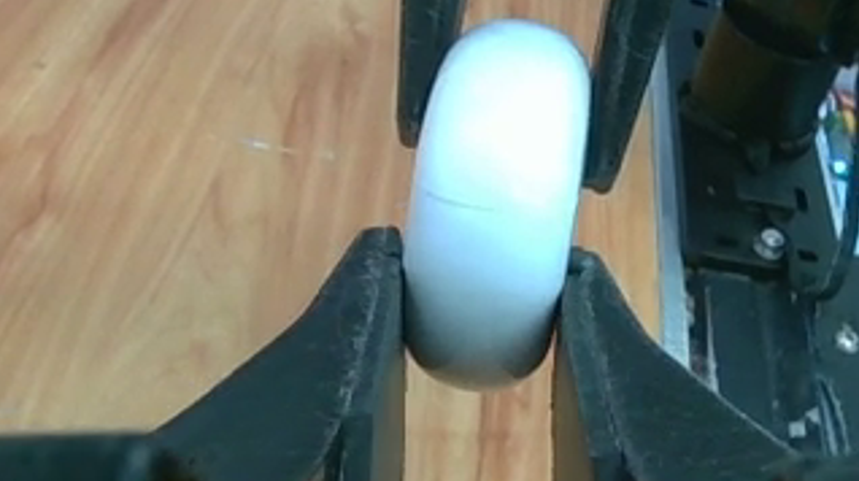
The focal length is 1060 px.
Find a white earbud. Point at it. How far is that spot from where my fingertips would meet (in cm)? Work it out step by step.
Where the fingertips would meet: at (481, 262), depth ≈ 14.9 cm
White earbud: at (509, 101), depth ≈ 12.4 cm
Forward = object depth − fingertip depth = 12.4 − 14.9 = -2.5 cm
Right of the fingertips ≈ 0.3 cm
Down from the fingertips ≈ -2.2 cm
Distance = √(forward² + right² + down²) = √((-2.5)² + 0.3² + (-2.2)²) = 3.3 cm
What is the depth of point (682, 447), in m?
0.078
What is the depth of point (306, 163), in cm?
45.1
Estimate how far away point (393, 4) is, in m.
0.548
